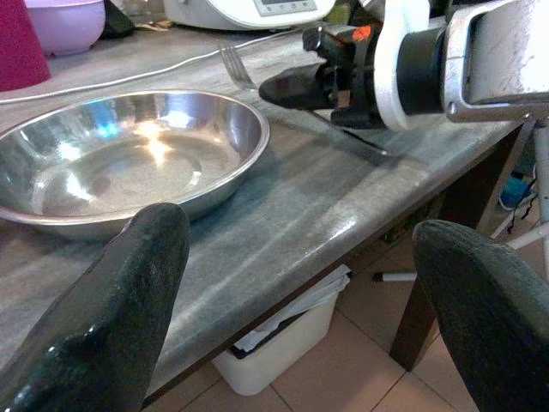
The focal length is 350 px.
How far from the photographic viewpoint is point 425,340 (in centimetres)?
76.0

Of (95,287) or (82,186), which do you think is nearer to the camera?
(95,287)

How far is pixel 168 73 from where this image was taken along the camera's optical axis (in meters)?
0.414

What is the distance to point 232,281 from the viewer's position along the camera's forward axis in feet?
0.516

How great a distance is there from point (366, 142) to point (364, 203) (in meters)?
0.072

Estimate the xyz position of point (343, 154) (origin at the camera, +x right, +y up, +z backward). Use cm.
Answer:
(4.5, 3.4, -24.6)

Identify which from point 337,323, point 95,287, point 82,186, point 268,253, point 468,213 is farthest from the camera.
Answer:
point 337,323

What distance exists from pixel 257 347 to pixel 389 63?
0.598 m

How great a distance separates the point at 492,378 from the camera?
0.067m

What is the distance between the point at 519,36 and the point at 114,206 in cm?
22.1

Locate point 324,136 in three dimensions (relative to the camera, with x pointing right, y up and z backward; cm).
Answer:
(3.5, 5.1, -26.9)

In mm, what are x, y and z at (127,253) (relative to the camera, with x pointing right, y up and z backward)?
(-30, -10, -70)

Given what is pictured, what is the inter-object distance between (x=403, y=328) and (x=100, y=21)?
815 millimetres

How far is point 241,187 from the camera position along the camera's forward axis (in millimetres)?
215

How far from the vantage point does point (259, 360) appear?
72.3cm

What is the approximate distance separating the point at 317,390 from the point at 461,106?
2.637ft

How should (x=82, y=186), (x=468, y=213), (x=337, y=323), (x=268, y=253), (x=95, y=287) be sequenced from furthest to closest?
(x=337, y=323) > (x=468, y=213) > (x=82, y=186) > (x=268, y=253) > (x=95, y=287)

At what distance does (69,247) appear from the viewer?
174 millimetres

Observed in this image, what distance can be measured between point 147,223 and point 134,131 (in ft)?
0.632

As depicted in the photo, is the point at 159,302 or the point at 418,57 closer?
the point at 159,302

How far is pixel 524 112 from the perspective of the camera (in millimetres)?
164

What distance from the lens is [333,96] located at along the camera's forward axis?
0.748ft
